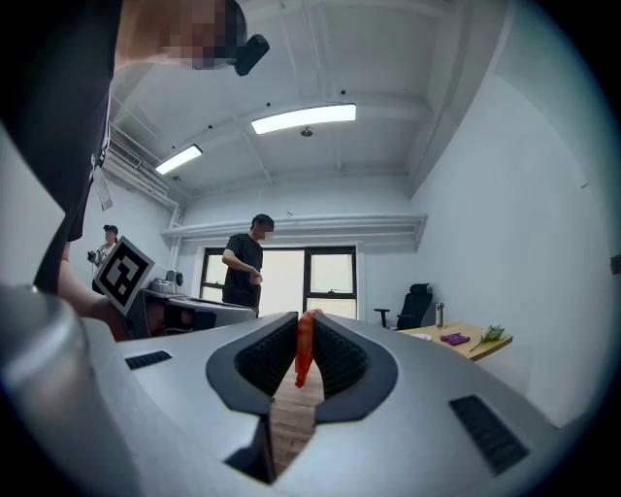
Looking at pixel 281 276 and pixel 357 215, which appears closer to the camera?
pixel 357 215

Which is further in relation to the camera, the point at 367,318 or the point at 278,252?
the point at 278,252

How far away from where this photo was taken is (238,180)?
3.045 meters

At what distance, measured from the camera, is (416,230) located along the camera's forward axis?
214.6 cm

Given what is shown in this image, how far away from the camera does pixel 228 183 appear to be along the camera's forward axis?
10.331 feet

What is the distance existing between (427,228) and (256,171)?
331.2 centimetres

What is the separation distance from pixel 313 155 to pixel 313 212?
107.7 cm

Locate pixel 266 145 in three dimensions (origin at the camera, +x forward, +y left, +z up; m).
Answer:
(2.239, 0.733, 1.750)

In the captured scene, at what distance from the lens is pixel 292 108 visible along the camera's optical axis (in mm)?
1594

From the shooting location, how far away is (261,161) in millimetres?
2431

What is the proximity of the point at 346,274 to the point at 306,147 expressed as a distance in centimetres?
242.3

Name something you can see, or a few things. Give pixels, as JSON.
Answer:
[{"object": "shrimp", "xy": [303, 350]}]

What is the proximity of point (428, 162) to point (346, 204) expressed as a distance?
1.529 m

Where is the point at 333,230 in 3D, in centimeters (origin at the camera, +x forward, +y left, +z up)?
(259.3, -45.4, 25.0)

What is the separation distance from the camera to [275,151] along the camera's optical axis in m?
2.396

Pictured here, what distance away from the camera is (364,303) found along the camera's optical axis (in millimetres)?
2155

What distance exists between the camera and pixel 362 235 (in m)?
2.466
